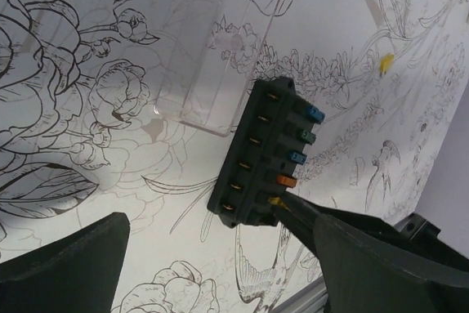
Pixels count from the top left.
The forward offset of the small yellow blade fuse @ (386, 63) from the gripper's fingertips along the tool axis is 9 inches.
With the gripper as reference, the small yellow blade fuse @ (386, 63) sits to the right.
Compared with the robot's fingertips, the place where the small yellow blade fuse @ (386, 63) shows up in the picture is higher.
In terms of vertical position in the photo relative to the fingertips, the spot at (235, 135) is further up.
